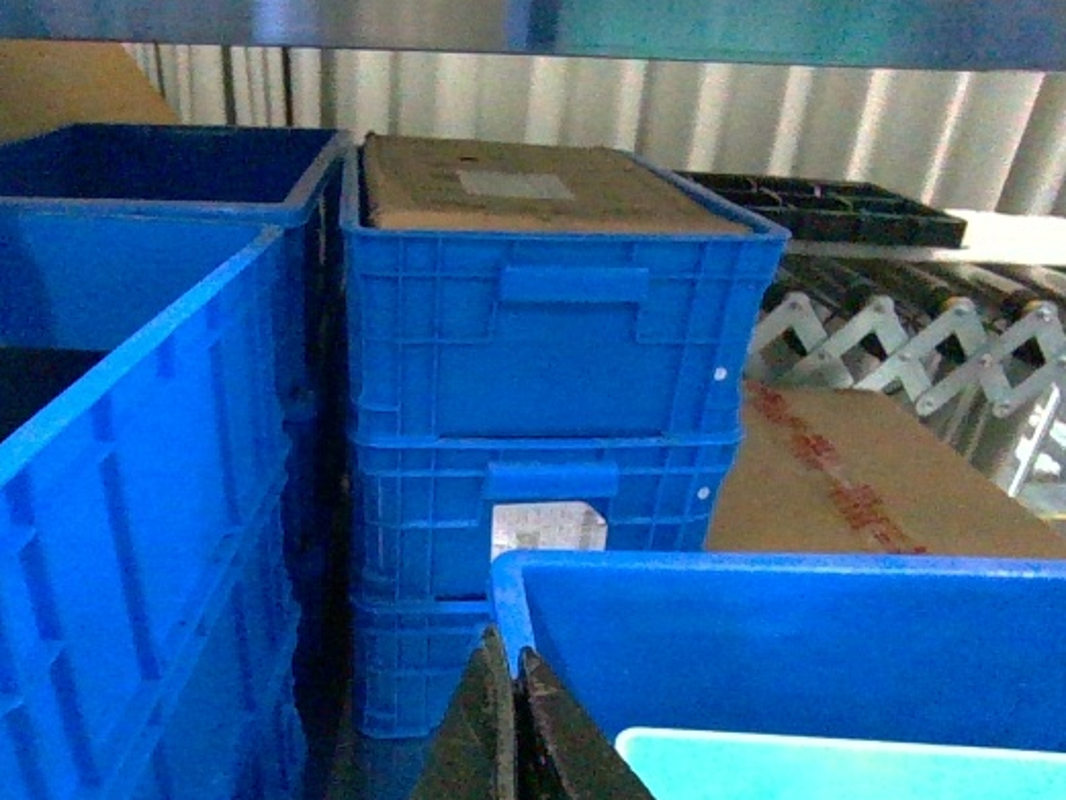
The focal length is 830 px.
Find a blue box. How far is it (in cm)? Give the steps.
Position in the image: (485, 334)
Endpoints: (349, 296), (755, 315)
Span in the image = √((755 − 349)² + (315 − 296)²) = 406 px
Actual span ≈ 29.8 cm
Distance from the camera = focal length × actual span ÷ span in the image = 830 × 29.8 ÷ 406 = 60.9 cm
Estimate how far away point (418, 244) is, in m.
0.560
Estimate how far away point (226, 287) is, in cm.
44.1
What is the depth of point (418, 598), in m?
0.703
